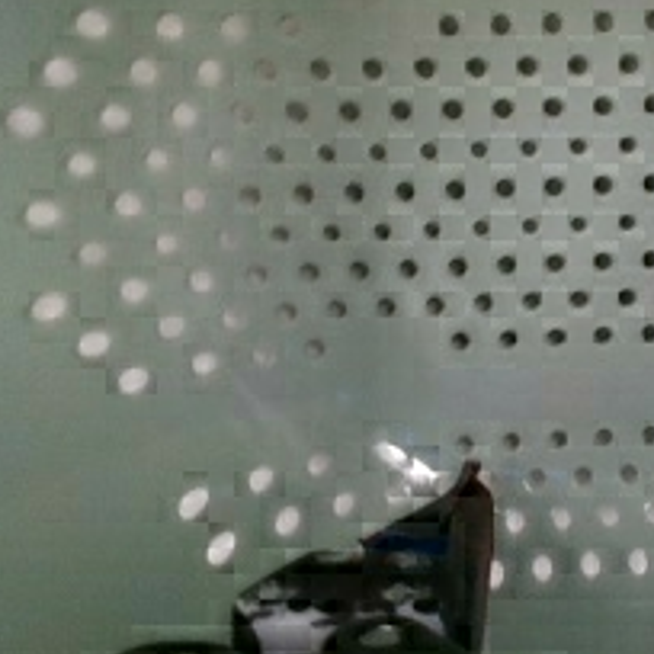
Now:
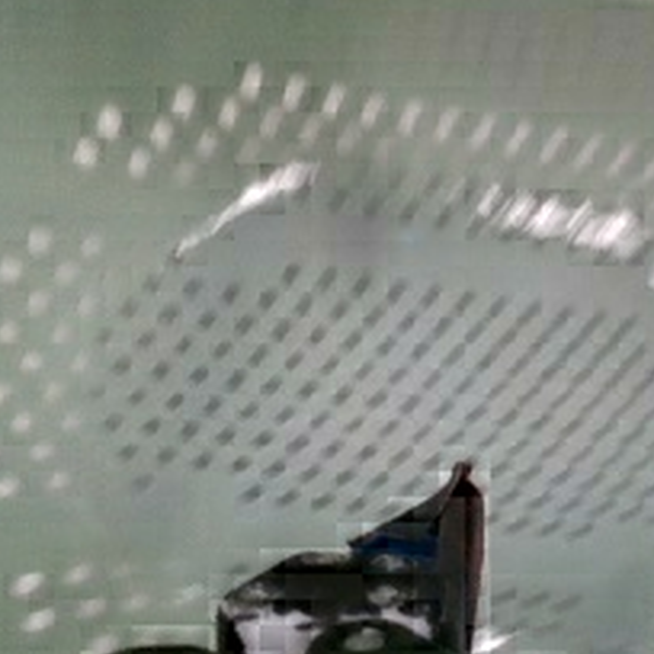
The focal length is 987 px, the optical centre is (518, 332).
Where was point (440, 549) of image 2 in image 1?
on the gripper
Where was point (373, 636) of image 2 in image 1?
on the gripper
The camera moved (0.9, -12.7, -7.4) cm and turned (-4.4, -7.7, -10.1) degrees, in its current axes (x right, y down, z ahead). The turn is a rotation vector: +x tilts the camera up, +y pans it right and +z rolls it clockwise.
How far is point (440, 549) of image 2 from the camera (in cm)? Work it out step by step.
Match in image 1: it moves with the camera, so can't triangulate
Depth ~ 12.8 cm
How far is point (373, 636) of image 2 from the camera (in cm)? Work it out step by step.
Match in image 1: it moves with the camera, so can't triangulate
Depth ~ 10.2 cm
